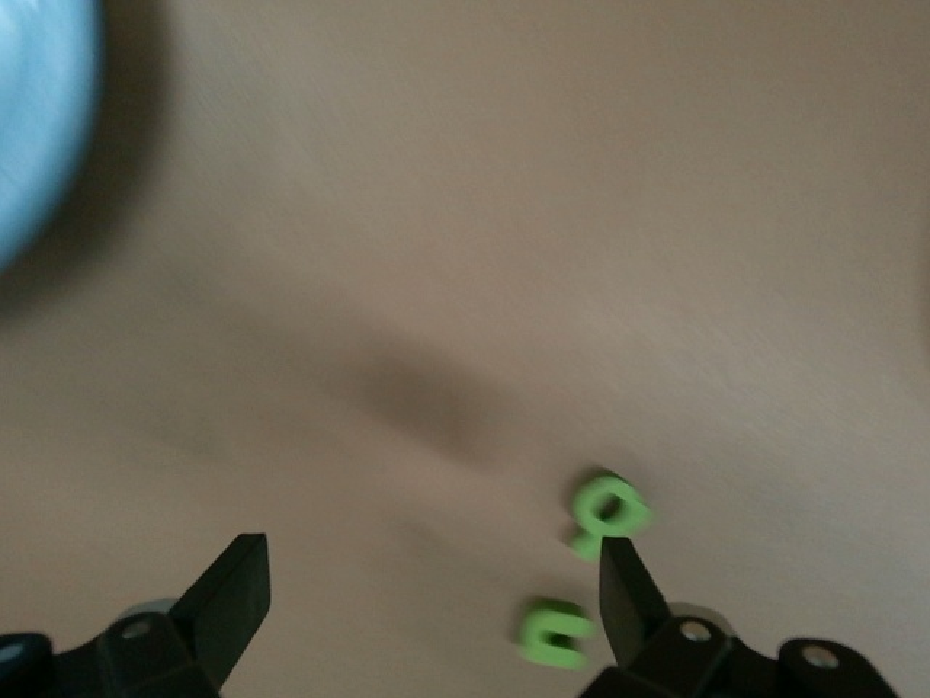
the blue plate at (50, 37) forward offset from the gripper tips along the gripper's axis: 0.018 m
fingertip-to-green letter at (554, 624) displacement: 0.043 m right; 0.046 m down; 0.049 m forward
planar end effector move to the blue plate: 0.116 m left; 0.157 m up
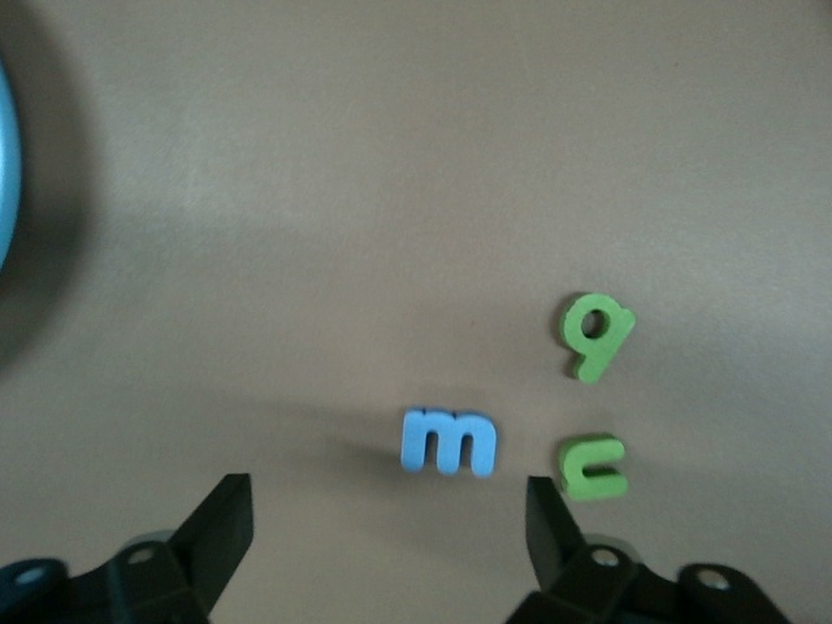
the blue plate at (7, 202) forward offset from the gripper tips along the gripper's axis: 0.016 m
planar end effector move to the blue plate: 0.131 m left; 0.101 m up
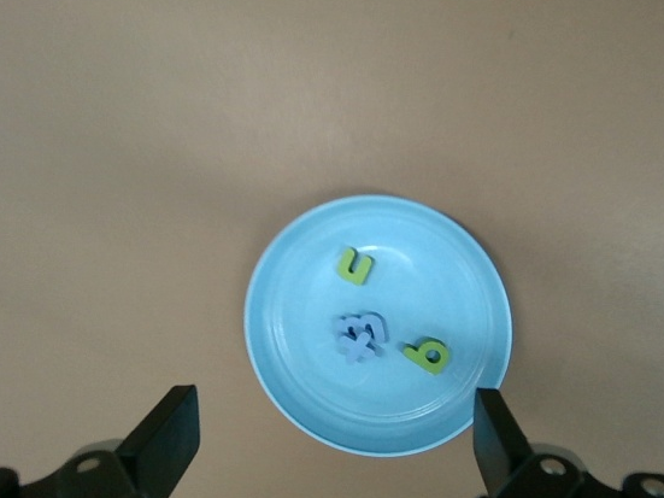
the blue plate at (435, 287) forward offset from the gripper tips along the gripper's axis: 0.189 m
planar end effector move to the blue plate: 0.063 m right; 0.008 m up
